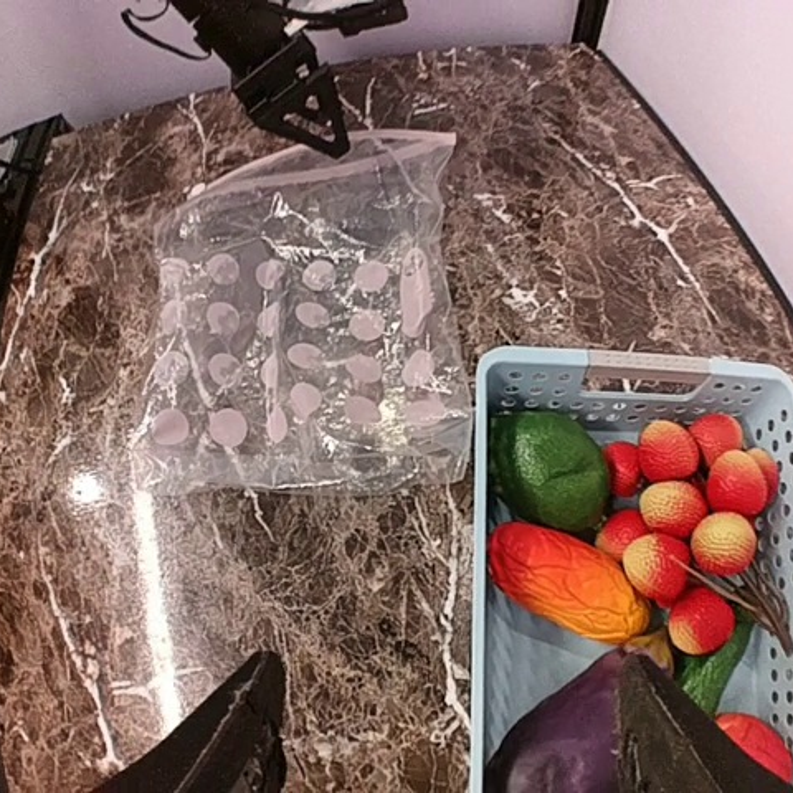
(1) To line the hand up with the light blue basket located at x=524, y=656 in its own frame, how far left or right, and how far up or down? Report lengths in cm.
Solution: right 4.5, down 19.1
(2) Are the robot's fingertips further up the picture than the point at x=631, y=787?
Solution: yes
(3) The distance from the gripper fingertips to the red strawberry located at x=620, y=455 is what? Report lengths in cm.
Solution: 26.7
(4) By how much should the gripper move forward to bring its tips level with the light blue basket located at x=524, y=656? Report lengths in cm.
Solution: 15.7
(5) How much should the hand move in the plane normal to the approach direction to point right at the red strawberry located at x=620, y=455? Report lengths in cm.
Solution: right 10.5, down 9.1
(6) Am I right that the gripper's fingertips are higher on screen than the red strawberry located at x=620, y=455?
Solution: no
